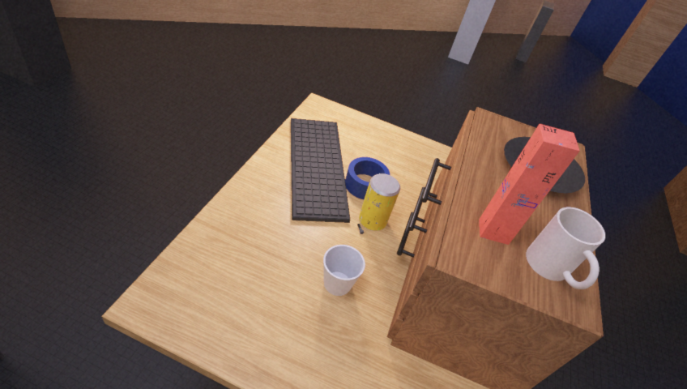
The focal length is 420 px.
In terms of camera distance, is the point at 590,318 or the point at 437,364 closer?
the point at 590,318

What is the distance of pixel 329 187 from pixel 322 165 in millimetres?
76

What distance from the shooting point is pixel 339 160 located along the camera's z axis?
1.067 m

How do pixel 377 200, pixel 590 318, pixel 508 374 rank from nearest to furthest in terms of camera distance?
pixel 590 318, pixel 508 374, pixel 377 200

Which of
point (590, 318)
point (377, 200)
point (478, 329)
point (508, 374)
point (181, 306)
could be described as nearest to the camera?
point (590, 318)

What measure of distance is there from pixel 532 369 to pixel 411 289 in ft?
0.736

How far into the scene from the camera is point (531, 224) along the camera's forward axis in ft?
2.259

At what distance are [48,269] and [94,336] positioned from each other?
1.038 ft

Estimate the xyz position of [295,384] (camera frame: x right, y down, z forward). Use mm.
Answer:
(-79, 311, 689)

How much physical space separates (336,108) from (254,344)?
749 millimetres

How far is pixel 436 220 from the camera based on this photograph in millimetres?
713

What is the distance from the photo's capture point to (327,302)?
2.634 feet

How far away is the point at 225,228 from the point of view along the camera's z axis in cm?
88.0

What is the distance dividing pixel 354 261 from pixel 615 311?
1457 millimetres

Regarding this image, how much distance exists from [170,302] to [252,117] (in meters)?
1.549

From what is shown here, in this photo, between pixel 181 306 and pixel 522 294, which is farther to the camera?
pixel 181 306

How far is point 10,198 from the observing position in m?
1.577

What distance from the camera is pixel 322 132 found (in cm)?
113.7

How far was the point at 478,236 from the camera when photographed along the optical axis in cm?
64.9

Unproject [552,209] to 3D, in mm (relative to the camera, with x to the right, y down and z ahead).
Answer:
(361, 26, 725)

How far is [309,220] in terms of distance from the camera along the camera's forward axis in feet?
3.051

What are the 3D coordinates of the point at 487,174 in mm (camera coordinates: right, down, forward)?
(259, -36, 759)
